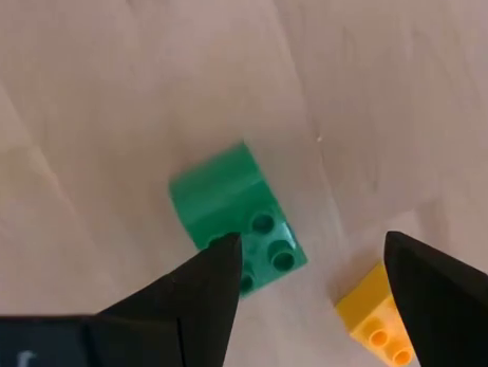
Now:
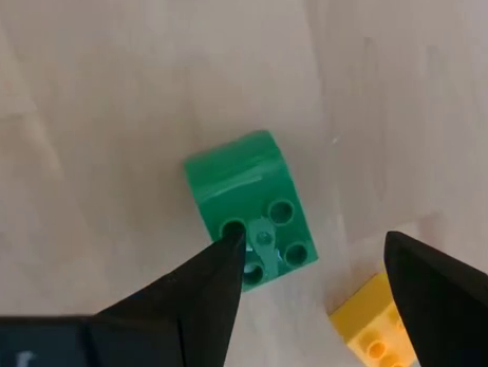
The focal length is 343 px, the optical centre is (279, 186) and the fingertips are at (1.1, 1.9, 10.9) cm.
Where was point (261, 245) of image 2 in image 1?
[248, 254]
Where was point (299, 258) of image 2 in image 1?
[287, 264]
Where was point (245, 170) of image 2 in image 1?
[223, 191]
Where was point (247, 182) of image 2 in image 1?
[226, 202]
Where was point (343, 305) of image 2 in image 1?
[347, 294]
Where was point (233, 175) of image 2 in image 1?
[213, 195]
